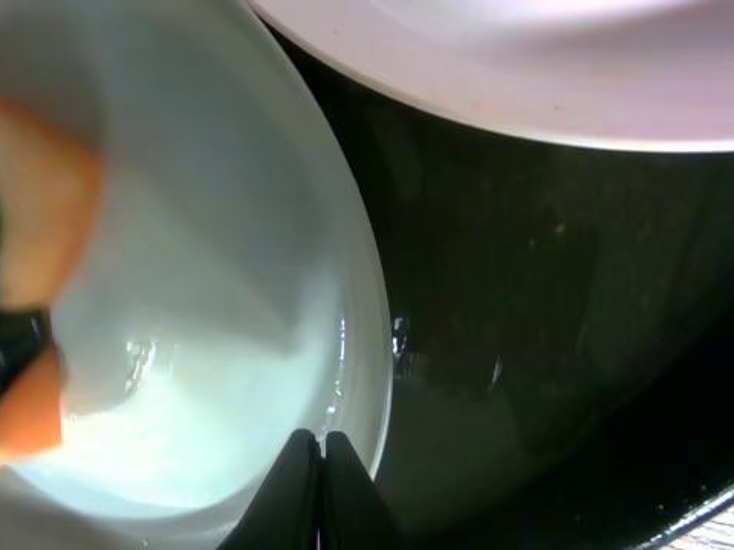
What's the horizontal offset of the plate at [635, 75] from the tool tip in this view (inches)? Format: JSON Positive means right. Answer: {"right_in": 2.1}
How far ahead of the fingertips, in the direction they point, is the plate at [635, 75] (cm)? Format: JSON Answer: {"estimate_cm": 1.8}
